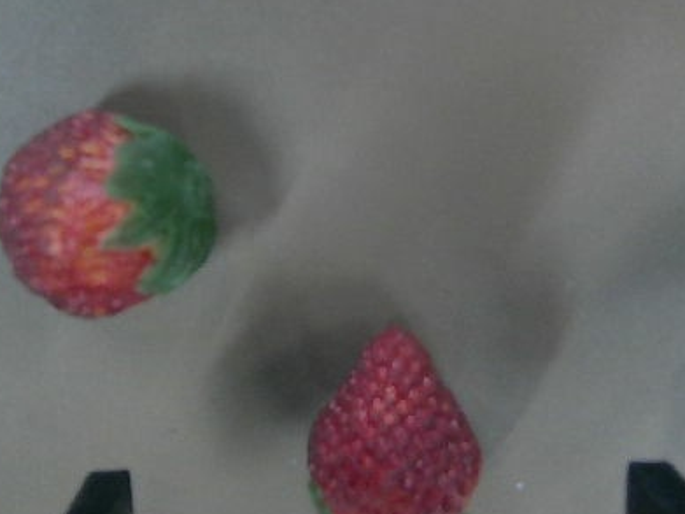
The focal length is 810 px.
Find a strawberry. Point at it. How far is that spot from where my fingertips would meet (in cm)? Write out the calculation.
Where the fingertips would meet: at (374, 485), depth: about 16.0 cm
Strawberry: at (105, 223), depth: about 11.6 cm
Ahead = object depth - fingertip depth = 11.6 - 16.0 = -4.4 cm
Right of the fingertips: about -4.2 cm
Down from the fingertips: about -5.3 cm
Distance = sqrt(ahead^2 + right^2 + down^2) = sqrt((-4.4)^2 + (-4.2)^2 + (-5.3)^2) = 8.1 cm
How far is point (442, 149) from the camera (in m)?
0.138
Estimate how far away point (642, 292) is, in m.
0.147
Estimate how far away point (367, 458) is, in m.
0.136
